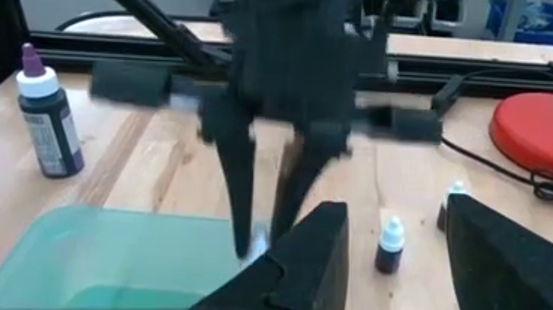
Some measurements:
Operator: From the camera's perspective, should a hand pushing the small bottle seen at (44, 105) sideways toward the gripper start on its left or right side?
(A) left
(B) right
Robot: (A) left
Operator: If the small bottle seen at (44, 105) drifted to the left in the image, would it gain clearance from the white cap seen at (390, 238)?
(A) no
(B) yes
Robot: (B) yes
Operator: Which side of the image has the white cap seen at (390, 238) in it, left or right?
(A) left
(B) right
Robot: (B) right
